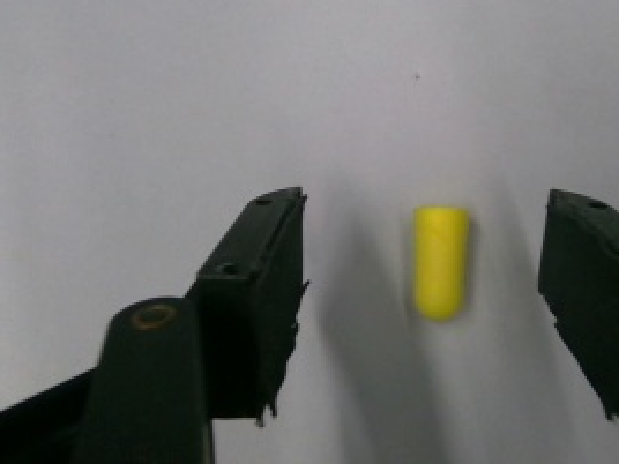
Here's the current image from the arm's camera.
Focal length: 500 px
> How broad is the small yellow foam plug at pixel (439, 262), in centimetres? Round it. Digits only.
1
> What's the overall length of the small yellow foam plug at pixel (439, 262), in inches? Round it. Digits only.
1
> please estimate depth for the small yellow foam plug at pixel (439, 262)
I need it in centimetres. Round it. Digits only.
11
